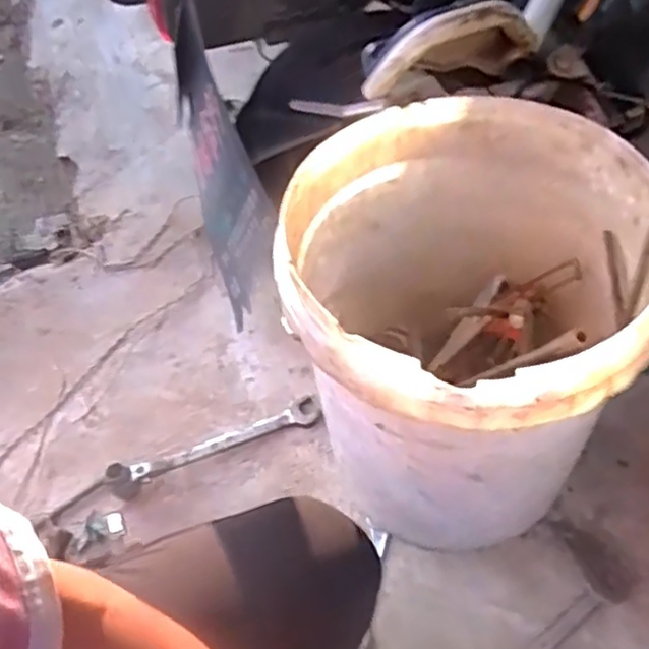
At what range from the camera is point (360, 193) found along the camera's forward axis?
689 millimetres

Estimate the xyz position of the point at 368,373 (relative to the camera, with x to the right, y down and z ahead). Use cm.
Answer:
(3.1, 3.5, 48.6)

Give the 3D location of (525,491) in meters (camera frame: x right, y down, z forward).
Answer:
(0.184, 0.153, 0.635)

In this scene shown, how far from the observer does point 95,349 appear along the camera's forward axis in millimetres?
1068

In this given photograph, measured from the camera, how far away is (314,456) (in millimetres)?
856

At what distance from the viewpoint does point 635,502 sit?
75.7cm

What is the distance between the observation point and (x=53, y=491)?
3.002 ft

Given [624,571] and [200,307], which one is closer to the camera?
[624,571]

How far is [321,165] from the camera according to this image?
2.040ft

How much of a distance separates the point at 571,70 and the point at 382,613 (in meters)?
0.710

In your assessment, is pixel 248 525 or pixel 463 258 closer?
pixel 248 525

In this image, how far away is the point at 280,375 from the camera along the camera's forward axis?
3.048ft

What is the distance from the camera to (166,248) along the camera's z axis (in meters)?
1.154

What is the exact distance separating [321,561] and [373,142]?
379mm

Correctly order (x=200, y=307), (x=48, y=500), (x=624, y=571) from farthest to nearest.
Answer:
(x=200, y=307) → (x=48, y=500) → (x=624, y=571)

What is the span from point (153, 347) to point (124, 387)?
7.2cm

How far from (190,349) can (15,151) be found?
42.19 inches

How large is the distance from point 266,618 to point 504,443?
0.225m

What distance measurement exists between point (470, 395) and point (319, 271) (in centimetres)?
25.3

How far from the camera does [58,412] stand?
991 mm

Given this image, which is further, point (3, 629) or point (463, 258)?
point (463, 258)

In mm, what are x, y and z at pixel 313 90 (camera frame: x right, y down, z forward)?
(-15, -310, 935)

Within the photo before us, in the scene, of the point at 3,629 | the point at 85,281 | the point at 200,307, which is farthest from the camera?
the point at 85,281
